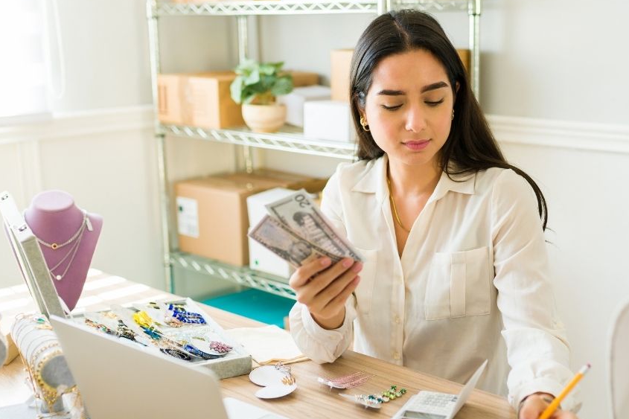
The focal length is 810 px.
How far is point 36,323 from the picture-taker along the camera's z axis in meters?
1.33

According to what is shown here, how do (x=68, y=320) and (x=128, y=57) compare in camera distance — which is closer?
(x=68, y=320)

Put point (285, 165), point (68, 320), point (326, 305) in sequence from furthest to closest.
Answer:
point (285, 165)
point (326, 305)
point (68, 320)

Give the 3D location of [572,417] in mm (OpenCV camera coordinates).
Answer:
(360, 290, 1103)

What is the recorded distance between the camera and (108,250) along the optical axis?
10.7 ft

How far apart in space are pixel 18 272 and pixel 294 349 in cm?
176

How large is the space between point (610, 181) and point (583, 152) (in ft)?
0.40

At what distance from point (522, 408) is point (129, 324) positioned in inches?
27.6

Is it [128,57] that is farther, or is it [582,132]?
[128,57]

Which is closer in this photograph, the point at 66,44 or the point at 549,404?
the point at 549,404

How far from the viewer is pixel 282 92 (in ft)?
9.40

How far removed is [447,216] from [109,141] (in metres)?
1.87

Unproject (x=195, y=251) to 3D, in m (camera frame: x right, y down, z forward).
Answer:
(-0.48, 0.17, 3.31)

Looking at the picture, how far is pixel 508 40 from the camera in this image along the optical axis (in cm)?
255

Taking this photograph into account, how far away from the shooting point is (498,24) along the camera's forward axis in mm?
2567

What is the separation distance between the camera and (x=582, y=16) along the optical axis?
93.3 inches

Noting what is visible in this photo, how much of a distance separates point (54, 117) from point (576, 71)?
183cm

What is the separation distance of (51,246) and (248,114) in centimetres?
135

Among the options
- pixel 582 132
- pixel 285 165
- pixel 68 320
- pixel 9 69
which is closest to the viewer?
pixel 68 320

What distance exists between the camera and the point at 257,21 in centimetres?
341

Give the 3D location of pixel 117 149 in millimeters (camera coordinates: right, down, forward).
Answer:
(-770, -236, 3221)

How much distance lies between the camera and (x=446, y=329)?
1660 millimetres

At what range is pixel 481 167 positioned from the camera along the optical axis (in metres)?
1.69
